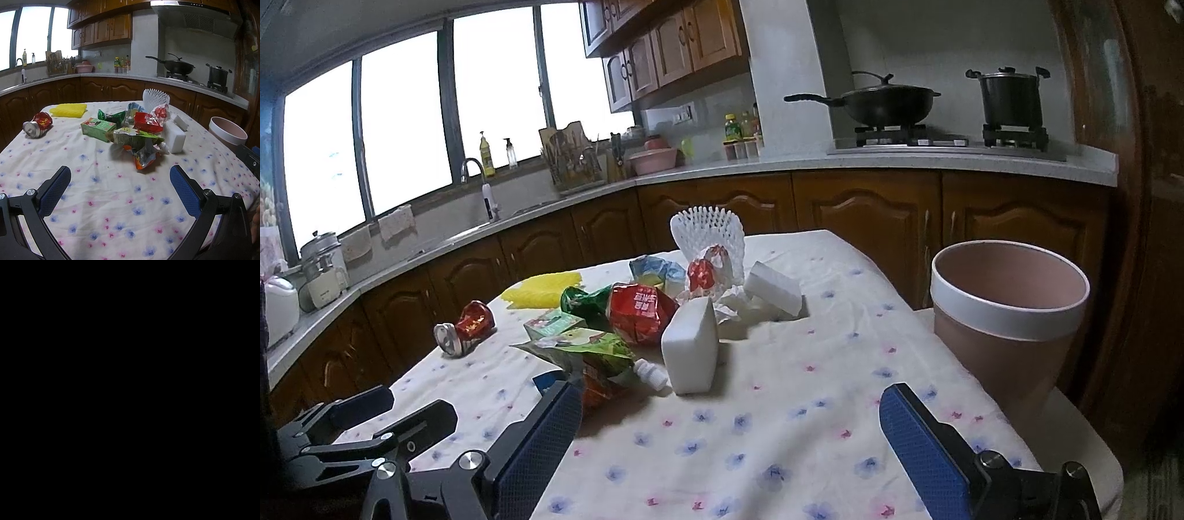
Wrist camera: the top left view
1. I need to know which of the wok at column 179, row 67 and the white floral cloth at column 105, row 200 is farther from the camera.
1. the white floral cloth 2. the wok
2
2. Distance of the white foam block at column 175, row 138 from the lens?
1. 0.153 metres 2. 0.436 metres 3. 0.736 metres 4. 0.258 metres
4
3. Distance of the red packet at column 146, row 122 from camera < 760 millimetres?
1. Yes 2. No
1
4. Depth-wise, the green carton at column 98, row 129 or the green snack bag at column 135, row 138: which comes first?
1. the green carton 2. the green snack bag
2
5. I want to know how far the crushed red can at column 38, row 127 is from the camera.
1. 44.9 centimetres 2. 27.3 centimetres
2
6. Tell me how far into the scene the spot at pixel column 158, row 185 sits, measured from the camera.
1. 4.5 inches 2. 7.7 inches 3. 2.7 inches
2
